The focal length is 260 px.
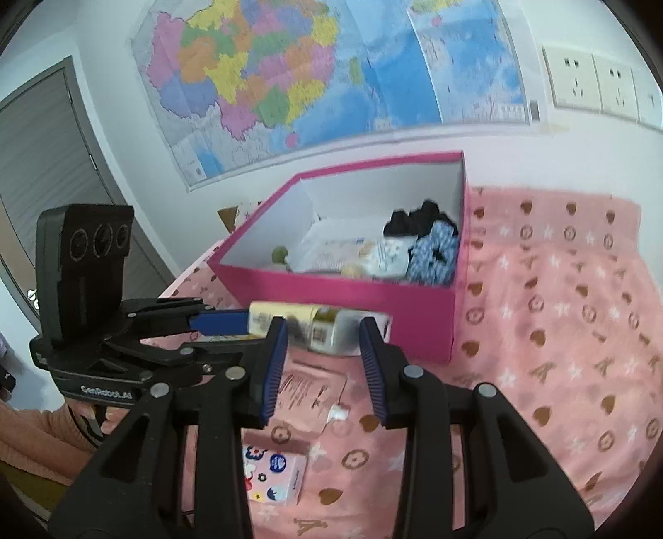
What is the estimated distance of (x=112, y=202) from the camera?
41.31 inches

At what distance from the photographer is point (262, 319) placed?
15.1 cm

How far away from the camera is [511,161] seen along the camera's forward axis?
10.52 inches

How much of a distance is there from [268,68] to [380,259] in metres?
0.384

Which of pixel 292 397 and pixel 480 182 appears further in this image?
pixel 480 182

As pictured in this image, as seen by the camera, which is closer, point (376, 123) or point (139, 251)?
point (376, 123)

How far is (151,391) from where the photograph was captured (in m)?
0.062

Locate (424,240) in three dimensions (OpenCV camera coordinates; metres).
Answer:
(0.116, -0.023, 0.270)

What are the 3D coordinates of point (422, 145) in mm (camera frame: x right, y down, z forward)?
(150, -172, 334)

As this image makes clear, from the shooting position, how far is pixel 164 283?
1385 millimetres

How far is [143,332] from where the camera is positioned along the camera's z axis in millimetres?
145

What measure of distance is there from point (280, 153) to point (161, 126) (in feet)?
1.652

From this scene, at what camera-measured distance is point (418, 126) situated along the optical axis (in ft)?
1.032

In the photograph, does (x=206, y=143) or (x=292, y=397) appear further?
(x=206, y=143)

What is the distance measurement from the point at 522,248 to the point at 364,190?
263 mm

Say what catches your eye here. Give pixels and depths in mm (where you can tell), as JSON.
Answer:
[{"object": "pink sachet", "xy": [311, 390], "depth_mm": 233}, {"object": "gold-wrapped tissue pack", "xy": [323, 328], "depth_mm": 122}, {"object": "blue checked scrunchie", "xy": [435, 253], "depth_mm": 257}, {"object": "pink box", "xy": [332, 299], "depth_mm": 213}, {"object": "blanket", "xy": [560, 332]}, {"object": "sticker-covered pink pack", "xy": [274, 469], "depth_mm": 152}]

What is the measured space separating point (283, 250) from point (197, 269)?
301mm

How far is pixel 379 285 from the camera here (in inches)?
6.77
